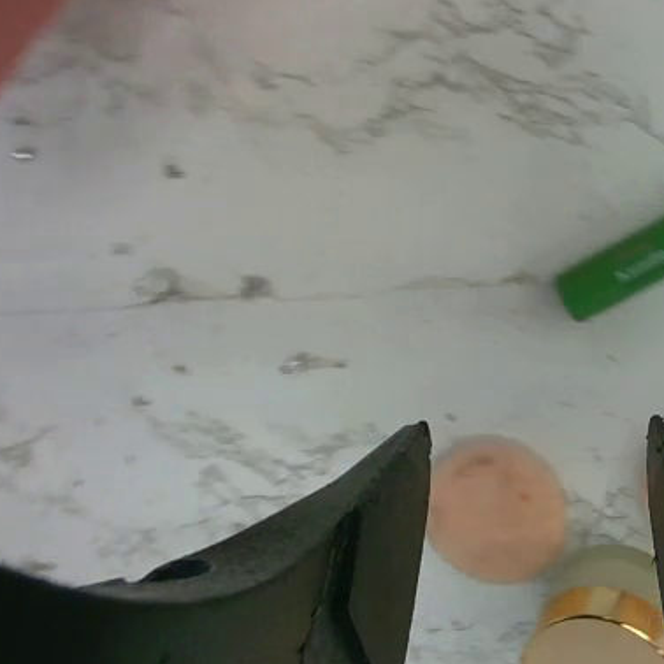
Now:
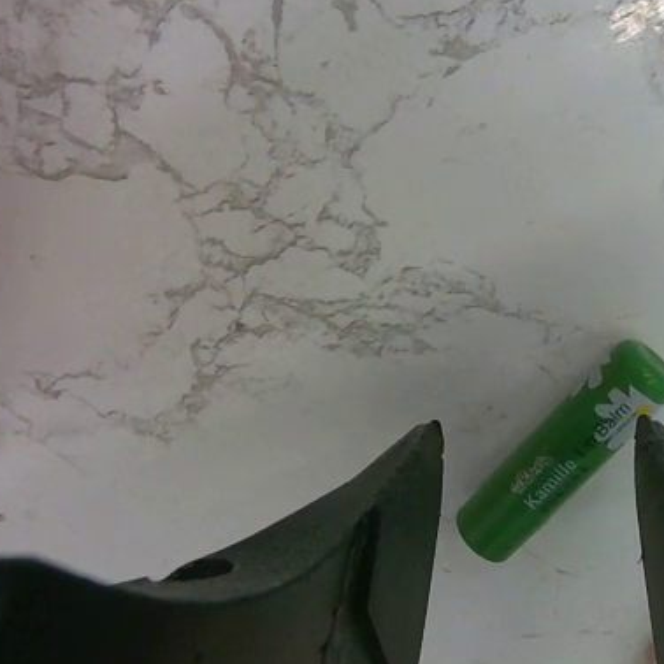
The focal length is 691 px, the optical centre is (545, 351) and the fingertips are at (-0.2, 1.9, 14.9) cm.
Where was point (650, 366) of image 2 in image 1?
out of view
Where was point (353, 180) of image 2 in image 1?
out of view
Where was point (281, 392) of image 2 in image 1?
[451, 142]
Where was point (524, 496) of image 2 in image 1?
[617, 268]
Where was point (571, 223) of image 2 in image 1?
out of view
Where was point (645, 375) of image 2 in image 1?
out of view
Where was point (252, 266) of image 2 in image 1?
[469, 32]
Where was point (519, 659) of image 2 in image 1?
[548, 421]
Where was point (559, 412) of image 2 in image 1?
out of view
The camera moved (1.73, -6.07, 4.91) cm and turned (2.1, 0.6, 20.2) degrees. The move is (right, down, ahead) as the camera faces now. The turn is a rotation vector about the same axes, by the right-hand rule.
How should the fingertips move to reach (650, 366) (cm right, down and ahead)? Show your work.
Match in image 1: out of view, so can't triangulate
Depth by eye ≈ 16.3 cm
Right of the camera = (x − centre x) × depth / focal length = (650 − 545) × 16.3 / 691 = 2.5 cm
Down from the camera = (y − centre y) × depth / focal length = (366 − 351) × 16.3 / 691 = 0.4 cm
From the fingertips = (right, down, depth) − fingertips = (2.5, 0.4, 16.3) − (-0.2, 1.9, 14.9) = (2.7, -1.5, 1.4) cm
Between the fingers? no
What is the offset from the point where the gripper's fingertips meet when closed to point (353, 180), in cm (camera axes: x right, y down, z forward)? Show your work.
Match in image 1: out of view, so can't triangulate
Depth by eye ≈ 17.6 cm
Right of the camera = (x − centre x) × depth / focal length = (353 − 545) × 17.6 / 691 = -4.9 cm
Down from the camera = (y − centre y) × depth / focal length = (180 − 351) × 17.6 / 691 = -4.4 cm
From the fingertips = (right, down, depth) − fingertips = (-4.9, -4.4, 17.6) − (-0.2, 1.9, 14.9) = (-4.7, -6.3, 2.7) cm
Between the fingers? no
